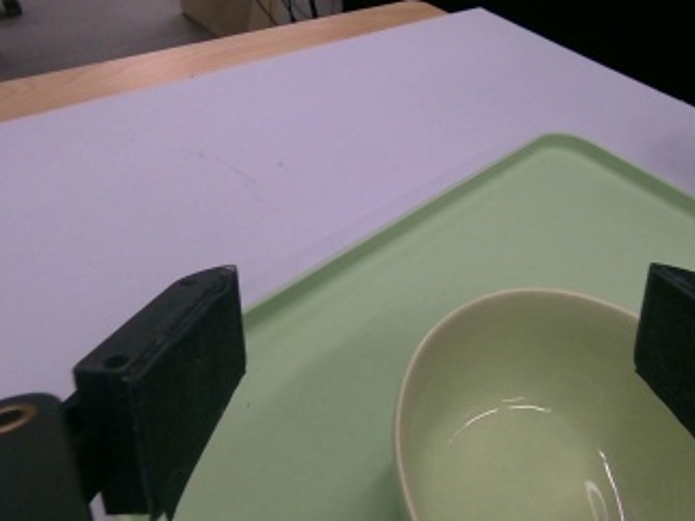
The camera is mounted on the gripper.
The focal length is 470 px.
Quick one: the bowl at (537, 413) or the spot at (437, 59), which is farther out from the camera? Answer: spot at (437, 59)
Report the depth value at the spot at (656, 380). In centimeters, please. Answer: 9
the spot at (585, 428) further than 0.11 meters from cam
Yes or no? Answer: Yes
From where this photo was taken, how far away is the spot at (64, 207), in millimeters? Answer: 273
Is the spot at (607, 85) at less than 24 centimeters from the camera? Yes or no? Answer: No
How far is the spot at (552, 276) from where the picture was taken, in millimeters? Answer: 266
